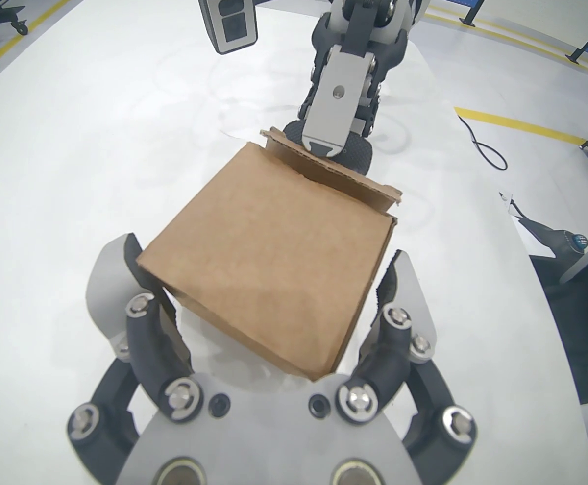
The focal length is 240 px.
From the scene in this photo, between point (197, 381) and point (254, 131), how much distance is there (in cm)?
23.9

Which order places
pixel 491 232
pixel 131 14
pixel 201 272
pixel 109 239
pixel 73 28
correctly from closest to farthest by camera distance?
pixel 201 272
pixel 109 239
pixel 491 232
pixel 73 28
pixel 131 14

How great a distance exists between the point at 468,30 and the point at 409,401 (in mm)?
3338

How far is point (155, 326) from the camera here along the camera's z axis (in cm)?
6.8

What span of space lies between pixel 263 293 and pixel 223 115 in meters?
0.23

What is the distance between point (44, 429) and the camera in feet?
0.34

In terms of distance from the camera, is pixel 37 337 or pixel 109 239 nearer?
pixel 37 337

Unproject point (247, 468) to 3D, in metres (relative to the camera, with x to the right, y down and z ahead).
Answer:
(-0.009, 0.047, 0.046)

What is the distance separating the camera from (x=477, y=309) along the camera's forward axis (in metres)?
0.20

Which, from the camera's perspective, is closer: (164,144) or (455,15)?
(164,144)

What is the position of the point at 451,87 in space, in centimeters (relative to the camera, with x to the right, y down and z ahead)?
(104.4, -102.4, 155.9)

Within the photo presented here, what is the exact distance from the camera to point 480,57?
1.88 m

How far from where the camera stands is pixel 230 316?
0.281ft

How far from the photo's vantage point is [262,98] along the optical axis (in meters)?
0.27

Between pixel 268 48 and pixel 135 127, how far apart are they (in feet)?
0.76

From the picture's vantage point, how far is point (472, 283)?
8.19 inches

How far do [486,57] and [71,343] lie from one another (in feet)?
9.76

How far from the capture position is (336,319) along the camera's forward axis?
0.09 metres

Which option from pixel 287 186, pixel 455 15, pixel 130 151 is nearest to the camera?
pixel 287 186

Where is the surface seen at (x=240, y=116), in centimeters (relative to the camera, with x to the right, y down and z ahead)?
(-5.8, -13.8, 24.9)

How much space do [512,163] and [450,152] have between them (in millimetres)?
1449

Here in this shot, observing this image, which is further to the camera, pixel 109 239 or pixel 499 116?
pixel 499 116

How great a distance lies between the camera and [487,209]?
255 millimetres
